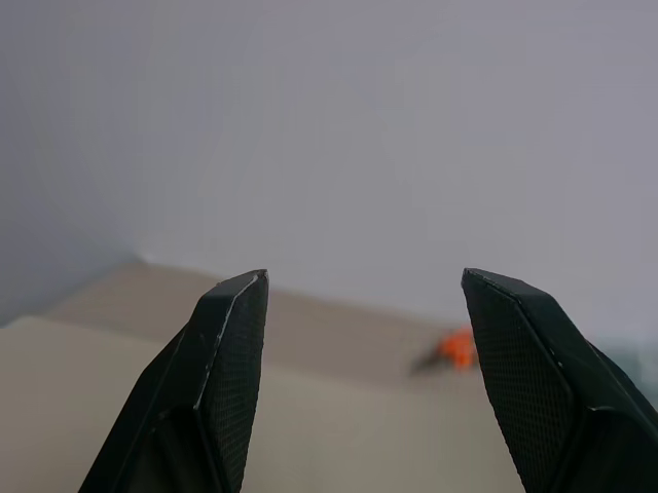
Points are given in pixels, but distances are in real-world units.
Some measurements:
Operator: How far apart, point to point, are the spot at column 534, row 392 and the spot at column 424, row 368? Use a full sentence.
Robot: The distance of the spot at column 534, row 392 from the spot at column 424, row 368 is about 16.5 in.
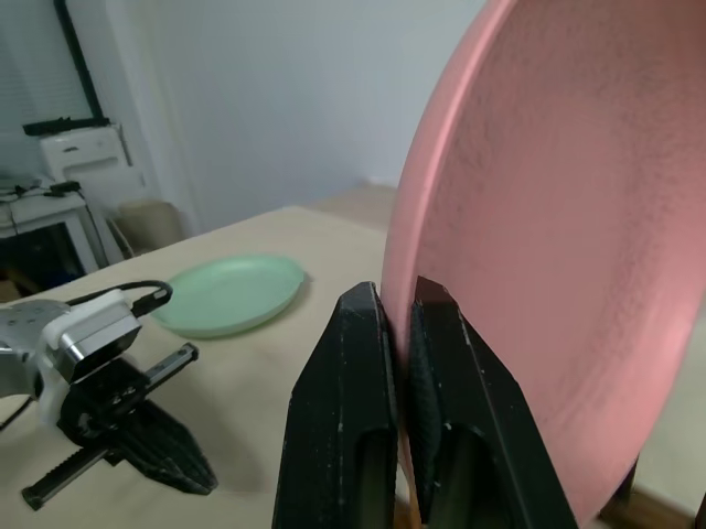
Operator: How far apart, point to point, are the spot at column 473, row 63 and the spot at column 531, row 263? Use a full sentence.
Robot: The distance of the spot at column 473, row 63 from the spot at column 531, row 263 is about 2.9 in.
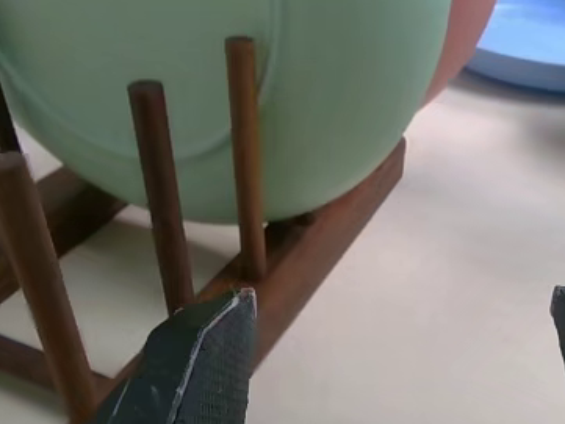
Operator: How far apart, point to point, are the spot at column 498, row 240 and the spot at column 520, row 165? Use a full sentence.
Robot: The distance of the spot at column 498, row 240 from the spot at column 520, row 165 is about 2.9 in.
